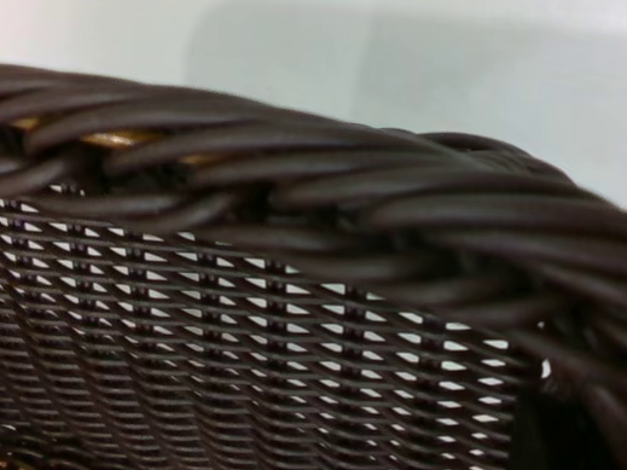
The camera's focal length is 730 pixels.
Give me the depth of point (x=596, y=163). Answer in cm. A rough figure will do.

31

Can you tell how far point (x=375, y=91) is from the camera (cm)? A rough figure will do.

37

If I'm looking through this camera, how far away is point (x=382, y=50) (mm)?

360

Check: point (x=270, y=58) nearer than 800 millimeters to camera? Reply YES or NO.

YES

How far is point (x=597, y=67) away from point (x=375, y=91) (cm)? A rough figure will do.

10

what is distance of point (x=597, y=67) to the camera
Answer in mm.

307

